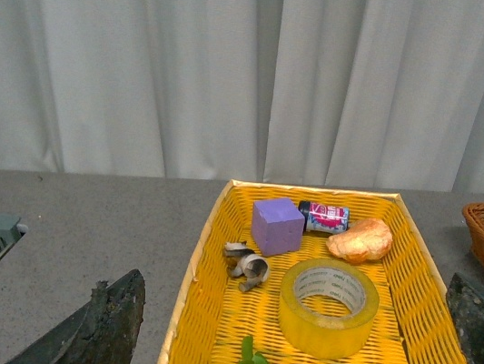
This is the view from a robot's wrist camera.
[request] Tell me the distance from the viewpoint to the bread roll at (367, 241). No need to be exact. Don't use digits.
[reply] nineteen inches
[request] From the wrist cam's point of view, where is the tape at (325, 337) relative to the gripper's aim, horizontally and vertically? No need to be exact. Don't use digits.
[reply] two inches right and nine inches down
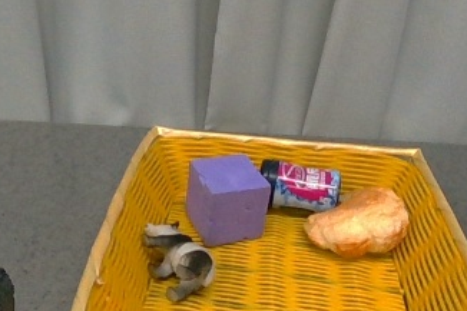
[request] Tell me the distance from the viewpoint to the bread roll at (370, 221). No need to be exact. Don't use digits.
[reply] nineteen inches
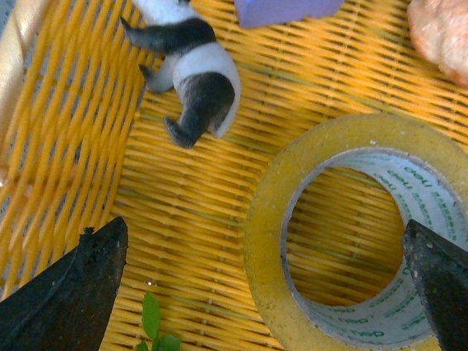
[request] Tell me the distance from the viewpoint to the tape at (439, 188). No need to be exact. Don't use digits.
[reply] five inches
